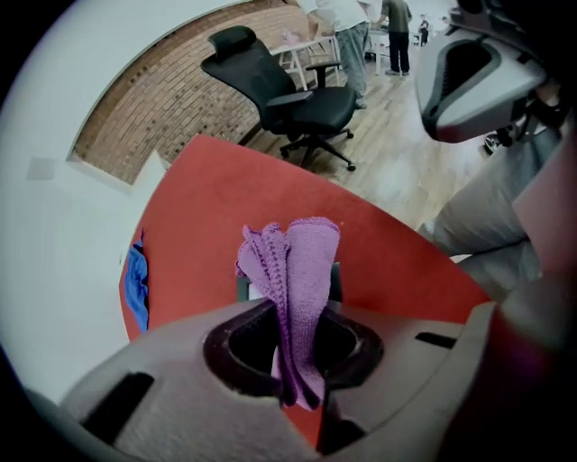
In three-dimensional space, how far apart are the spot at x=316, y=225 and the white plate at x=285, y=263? I can't see the white plate here.
Estimate how far from the lens the spot at x=262, y=142 is. 145.1 cm, roughly.
Measure how much further back the spot at x=238, y=203 is relative to the spot at x=367, y=295. My estimate is 8.6 cm.
